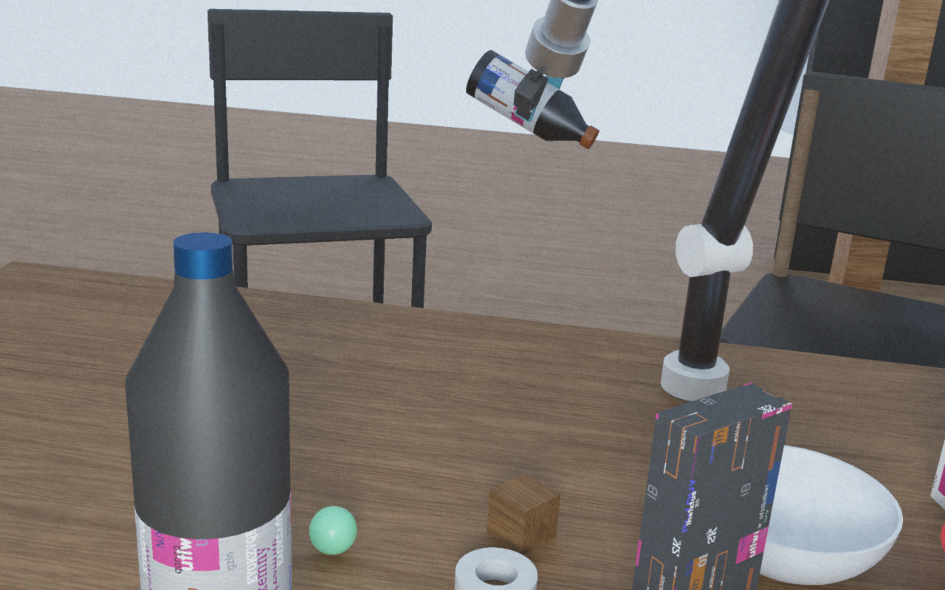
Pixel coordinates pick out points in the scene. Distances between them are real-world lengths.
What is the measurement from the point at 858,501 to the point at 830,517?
2.8 cm

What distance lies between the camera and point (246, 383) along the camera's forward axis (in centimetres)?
53.5

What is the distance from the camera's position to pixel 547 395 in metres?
1.077

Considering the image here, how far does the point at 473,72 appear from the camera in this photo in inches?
53.73

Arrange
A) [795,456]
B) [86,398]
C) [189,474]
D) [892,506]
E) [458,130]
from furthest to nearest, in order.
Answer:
[458,130], [86,398], [795,456], [892,506], [189,474]

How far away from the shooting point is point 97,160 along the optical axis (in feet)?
13.947

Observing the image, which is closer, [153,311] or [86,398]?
[86,398]

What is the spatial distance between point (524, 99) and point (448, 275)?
1.920 m

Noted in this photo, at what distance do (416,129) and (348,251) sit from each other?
1.922m

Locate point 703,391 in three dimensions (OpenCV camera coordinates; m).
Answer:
(0.244, 0.101, 1.070)

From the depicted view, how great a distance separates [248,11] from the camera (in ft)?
7.460

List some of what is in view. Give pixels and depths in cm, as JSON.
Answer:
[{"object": "block", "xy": [523, 513], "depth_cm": 80.0}]

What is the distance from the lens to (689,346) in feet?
3.519

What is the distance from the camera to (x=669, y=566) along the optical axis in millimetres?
684

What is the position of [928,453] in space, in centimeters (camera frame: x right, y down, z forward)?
(45.1, 15.7, 100.4)

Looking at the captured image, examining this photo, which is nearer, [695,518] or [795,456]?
[695,518]

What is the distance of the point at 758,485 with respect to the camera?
703 millimetres

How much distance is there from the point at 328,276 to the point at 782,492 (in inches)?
93.17
